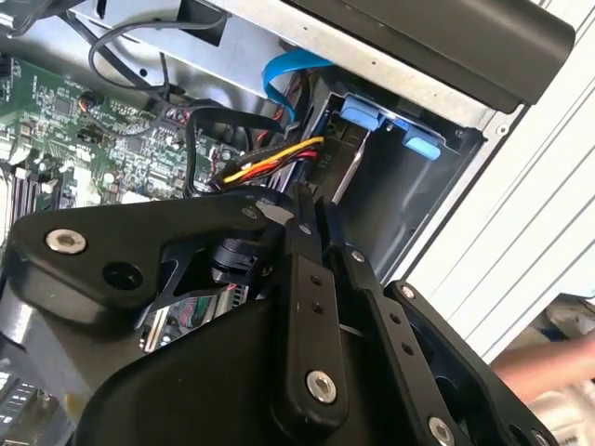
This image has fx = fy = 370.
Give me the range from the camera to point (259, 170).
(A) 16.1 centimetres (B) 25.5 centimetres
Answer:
A
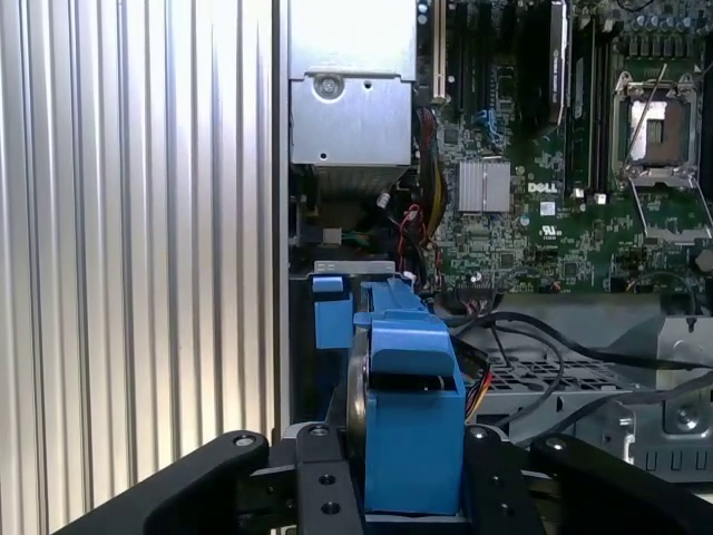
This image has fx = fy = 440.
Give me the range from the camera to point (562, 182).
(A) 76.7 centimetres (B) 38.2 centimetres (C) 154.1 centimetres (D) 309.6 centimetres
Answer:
B
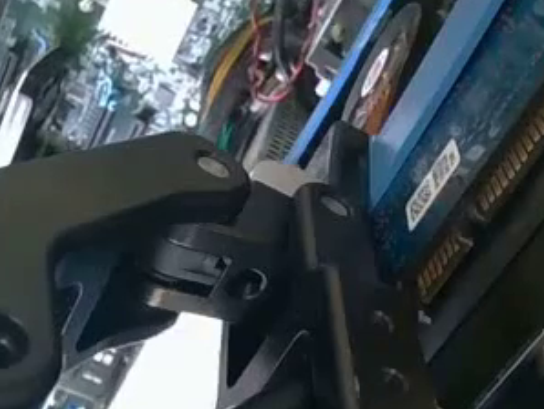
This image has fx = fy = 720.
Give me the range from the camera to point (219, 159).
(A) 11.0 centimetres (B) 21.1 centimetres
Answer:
A
